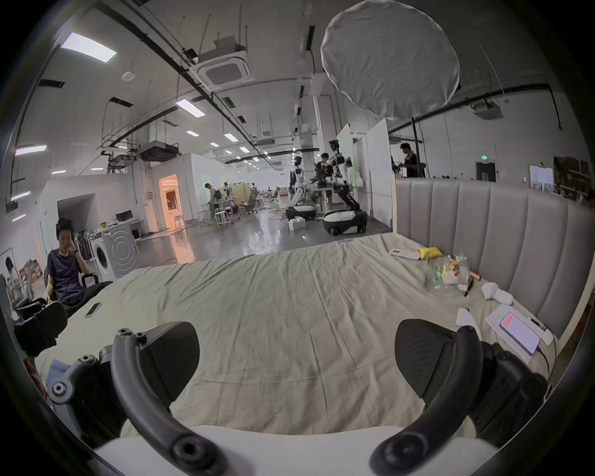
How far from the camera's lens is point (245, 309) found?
20.68 inches

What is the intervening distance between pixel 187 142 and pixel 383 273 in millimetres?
8455

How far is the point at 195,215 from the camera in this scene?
248.32 inches

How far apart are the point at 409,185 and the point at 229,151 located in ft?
25.700

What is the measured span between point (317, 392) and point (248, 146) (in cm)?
815.6

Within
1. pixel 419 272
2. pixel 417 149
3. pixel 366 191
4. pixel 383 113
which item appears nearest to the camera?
pixel 419 272

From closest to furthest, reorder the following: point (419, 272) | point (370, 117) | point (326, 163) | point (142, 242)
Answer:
point (419, 272)
point (326, 163)
point (142, 242)
point (370, 117)

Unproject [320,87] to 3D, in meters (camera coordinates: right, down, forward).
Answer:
(0.587, -3.827, 3.355)

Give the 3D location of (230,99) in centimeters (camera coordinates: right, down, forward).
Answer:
(-259.4, -537.2, 506.3)

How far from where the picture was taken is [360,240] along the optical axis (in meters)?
1.002

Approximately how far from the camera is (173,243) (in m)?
3.968

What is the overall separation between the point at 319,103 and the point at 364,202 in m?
4.159

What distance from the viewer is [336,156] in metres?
2.454

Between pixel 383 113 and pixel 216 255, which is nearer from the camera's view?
pixel 383 113

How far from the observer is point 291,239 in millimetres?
3018

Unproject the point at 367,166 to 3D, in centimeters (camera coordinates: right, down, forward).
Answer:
(141.9, -145.5, 321.9)

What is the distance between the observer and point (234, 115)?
603.8 centimetres

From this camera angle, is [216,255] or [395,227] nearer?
[395,227]

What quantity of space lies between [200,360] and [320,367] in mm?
290

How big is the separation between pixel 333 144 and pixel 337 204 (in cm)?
266.4

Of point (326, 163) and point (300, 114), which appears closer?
point (326, 163)

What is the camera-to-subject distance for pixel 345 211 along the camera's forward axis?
2.734m

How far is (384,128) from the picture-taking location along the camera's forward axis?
2.096 meters
